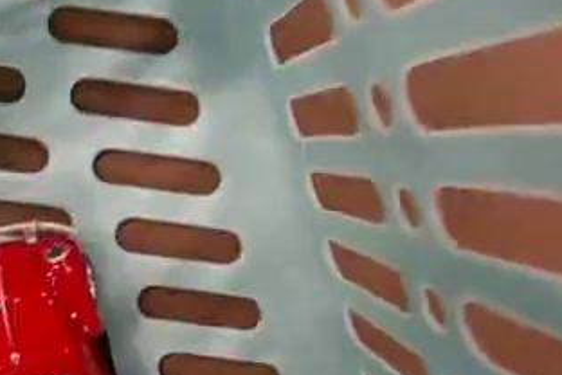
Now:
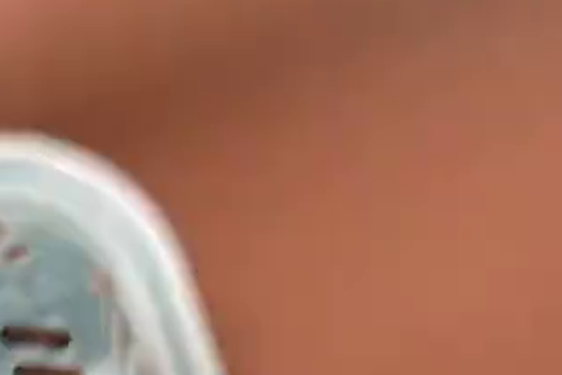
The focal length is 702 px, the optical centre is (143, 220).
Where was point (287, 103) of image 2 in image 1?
out of view
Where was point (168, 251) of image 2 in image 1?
out of view
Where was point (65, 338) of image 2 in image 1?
[168, 35]
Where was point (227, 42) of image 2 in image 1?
out of view
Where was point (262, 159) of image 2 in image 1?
out of view
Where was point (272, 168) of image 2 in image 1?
out of view
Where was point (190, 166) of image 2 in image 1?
out of view
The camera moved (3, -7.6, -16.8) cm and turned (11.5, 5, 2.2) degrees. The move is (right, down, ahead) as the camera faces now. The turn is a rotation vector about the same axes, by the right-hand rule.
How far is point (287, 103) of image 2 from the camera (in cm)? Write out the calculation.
Match in image 1: out of view, so can't triangulate
Depth ≈ 39.4 cm
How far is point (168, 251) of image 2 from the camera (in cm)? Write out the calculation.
Match in image 1: out of view, so can't triangulate
Depth ≈ 20.7 cm
